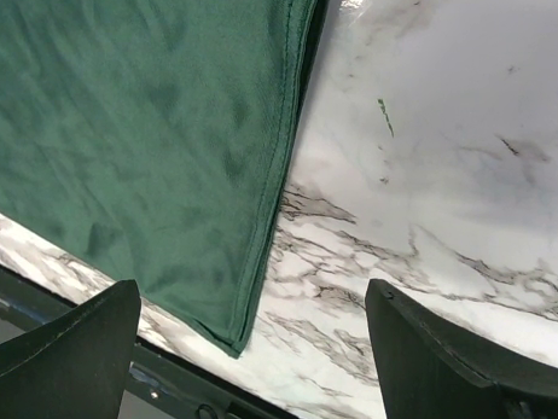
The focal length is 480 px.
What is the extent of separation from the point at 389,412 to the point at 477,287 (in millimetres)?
79

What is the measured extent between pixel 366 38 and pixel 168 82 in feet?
0.270

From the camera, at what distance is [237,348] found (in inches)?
11.69

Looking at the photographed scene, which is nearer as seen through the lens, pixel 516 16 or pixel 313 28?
pixel 516 16

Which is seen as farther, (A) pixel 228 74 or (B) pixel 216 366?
(B) pixel 216 366

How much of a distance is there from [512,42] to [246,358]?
251 millimetres

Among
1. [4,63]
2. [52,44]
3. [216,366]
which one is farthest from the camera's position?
[216,366]

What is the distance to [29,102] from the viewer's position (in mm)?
236

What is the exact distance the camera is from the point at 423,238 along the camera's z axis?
0.177m

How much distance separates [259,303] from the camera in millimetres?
261

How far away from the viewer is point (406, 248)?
7.24 inches

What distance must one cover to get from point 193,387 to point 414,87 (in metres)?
0.332

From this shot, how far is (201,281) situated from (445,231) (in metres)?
0.144

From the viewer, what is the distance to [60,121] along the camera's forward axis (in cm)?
23.5

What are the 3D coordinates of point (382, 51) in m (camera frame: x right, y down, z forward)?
(0.030, -0.046, 0.139)

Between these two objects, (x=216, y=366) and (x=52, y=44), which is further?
(x=216, y=366)

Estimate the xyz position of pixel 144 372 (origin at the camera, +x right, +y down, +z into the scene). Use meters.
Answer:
(-0.126, 0.153, 0.434)

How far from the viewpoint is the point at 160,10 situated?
0.540 feet

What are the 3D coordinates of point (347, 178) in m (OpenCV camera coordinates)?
(0.025, -0.011, 0.175)

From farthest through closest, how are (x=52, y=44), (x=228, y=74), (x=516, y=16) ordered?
(x=52, y=44) > (x=228, y=74) > (x=516, y=16)

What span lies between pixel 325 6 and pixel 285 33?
13 mm

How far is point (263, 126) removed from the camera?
0.582 ft

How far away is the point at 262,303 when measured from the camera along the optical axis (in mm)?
260
